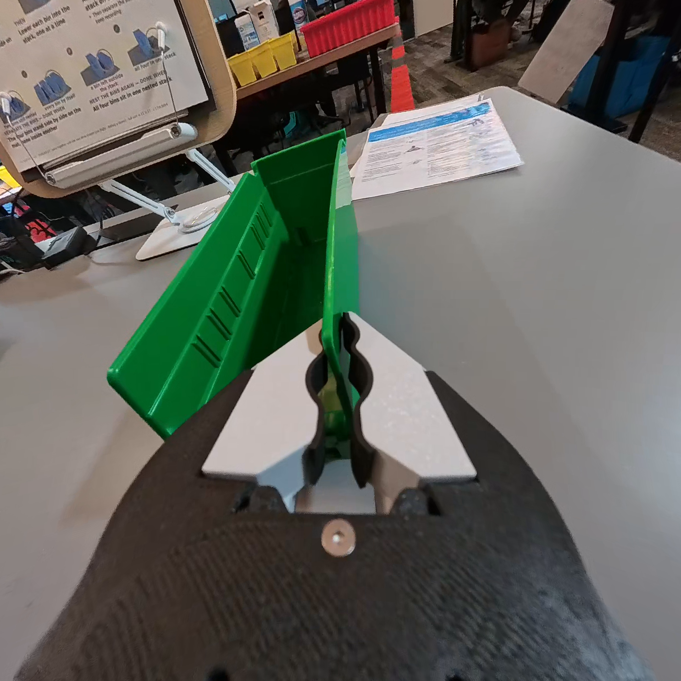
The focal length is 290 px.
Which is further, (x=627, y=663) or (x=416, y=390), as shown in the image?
(x=416, y=390)

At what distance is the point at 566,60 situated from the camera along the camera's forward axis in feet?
5.745

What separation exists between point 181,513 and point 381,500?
117 millimetres

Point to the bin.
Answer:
(254, 283)

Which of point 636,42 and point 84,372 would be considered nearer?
point 84,372

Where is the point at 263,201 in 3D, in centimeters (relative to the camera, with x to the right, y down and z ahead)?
(-8.0, -14.4, 29.6)

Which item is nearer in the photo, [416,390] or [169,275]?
[416,390]

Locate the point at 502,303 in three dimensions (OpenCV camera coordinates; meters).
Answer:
(0.128, -0.029, 0.226)

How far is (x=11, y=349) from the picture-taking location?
1.341 feet

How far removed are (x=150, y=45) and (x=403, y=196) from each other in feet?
1.063

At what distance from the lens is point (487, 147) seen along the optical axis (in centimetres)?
39.5

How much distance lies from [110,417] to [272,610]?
0.306 m

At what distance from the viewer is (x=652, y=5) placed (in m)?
1.472

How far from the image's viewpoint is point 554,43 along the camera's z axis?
1730 millimetres

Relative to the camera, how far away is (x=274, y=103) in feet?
4.950

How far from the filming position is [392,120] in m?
0.582

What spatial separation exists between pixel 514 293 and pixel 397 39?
3.163m

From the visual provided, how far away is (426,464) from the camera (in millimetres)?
66
